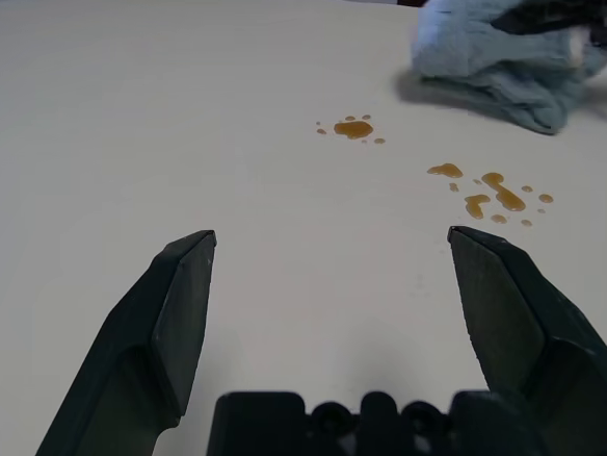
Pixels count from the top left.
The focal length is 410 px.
Comparing how far the surface at <530, 352> and the surface at <586, 5> are from the camera, the farther is the surface at <586, 5>.
The surface at <528, 109> and the surface at <169, 455> differ in depth, and the closer of them is the surface at <169, 455>.
A straight line from the surface at <586, 5> to the surface at <530, 352> would be 36.1 cm long.
The depth of the surface at <502, 90> minus the depth of the surface at <203, 247> comes out to 25.4 cm.
